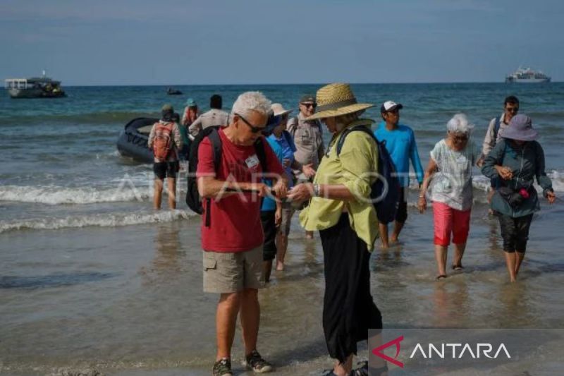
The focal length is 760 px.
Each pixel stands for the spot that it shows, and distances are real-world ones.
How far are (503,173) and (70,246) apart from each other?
529 centimetres

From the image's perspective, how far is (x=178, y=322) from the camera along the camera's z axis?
6.04 m

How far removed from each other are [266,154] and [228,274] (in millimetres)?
808

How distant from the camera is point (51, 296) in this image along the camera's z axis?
6.92 metres

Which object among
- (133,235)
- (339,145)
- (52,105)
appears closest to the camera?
(339,145)

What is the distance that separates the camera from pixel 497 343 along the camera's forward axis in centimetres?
546

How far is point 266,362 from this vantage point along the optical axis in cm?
505

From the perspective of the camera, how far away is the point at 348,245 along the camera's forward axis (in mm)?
4402

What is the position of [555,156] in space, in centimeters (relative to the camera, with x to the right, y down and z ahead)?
(680, -77, 1891)

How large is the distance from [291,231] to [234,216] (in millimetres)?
5235

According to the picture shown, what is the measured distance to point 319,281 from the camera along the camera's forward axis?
7383mm

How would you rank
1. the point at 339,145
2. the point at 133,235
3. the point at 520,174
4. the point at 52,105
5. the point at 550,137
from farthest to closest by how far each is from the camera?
the point at 52,105
the point at 550,137
the point at 133,235
the point at 520,174
the point at 339,145

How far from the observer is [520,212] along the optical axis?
6855 mm

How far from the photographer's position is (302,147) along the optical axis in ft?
26.8

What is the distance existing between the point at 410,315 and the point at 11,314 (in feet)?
10.9

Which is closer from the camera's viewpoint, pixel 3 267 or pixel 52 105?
pixel 3 267

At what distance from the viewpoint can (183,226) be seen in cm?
1053

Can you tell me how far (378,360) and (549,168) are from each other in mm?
13012

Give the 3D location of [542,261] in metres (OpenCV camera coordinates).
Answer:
(2.78, 0.78, 8.12)

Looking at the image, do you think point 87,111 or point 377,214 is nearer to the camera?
point 377,214

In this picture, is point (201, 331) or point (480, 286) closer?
point (201, 331)

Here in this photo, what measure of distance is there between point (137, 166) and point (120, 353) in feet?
43.7

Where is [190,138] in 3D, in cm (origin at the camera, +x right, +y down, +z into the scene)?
(-144, -78, 1196)
